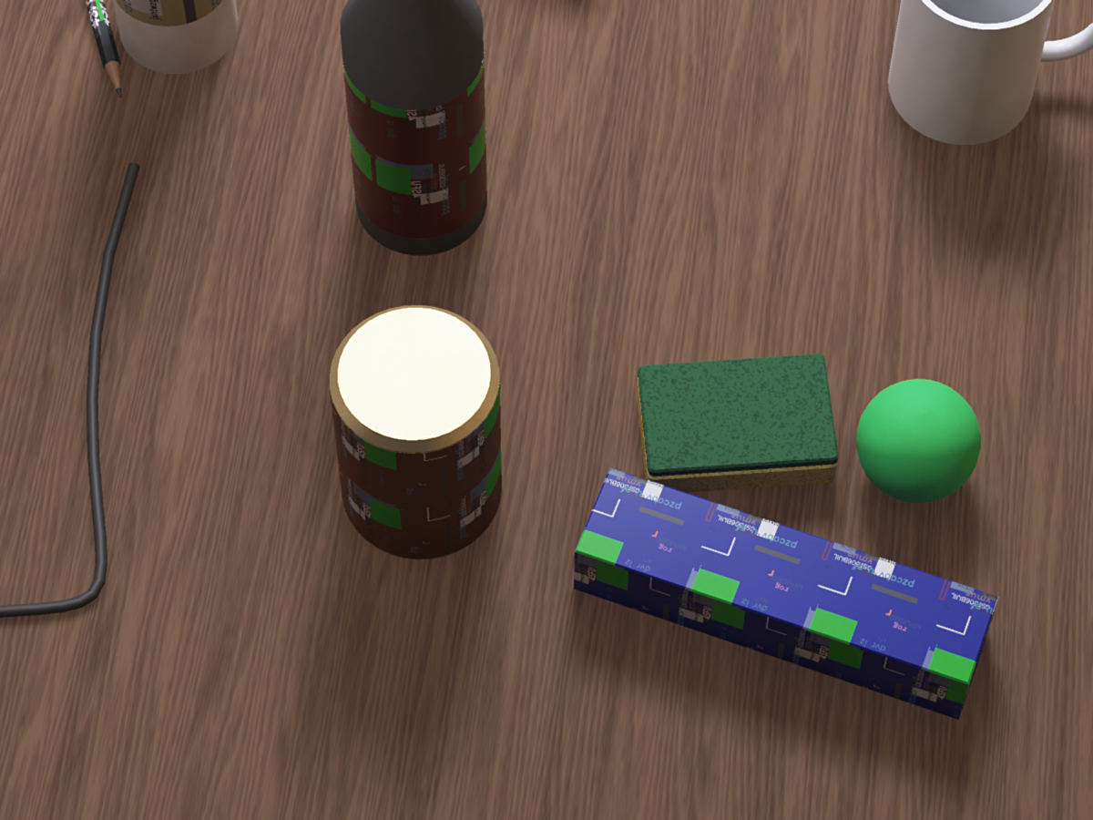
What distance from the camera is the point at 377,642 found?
4.702ft

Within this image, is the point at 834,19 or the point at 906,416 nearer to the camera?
the point at 906,416

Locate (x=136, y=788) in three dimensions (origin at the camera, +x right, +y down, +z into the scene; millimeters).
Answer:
(-181, 167, 1398)

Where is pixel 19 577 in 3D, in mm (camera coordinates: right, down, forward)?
(-241, 76, 1449)

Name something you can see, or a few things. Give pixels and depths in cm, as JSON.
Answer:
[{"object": "ball", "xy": [918, 441], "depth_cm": 142.4}, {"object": "can", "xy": [417, 431], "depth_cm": 136.1}]

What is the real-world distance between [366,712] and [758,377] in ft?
0.787

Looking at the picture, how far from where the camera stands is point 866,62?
1592 millimetres

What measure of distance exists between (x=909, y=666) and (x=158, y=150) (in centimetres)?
46.0

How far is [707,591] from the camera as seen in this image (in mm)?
1403

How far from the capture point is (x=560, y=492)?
147.1 centimetres

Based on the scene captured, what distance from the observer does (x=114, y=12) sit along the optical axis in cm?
160.6

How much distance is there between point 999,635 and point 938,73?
0.914ft

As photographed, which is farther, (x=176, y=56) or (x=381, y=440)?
(x=176, y=56)

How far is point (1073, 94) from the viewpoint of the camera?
158.3cm

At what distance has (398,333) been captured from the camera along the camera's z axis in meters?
1.385

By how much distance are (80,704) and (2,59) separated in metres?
0.359

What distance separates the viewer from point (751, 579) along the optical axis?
1.406 metres
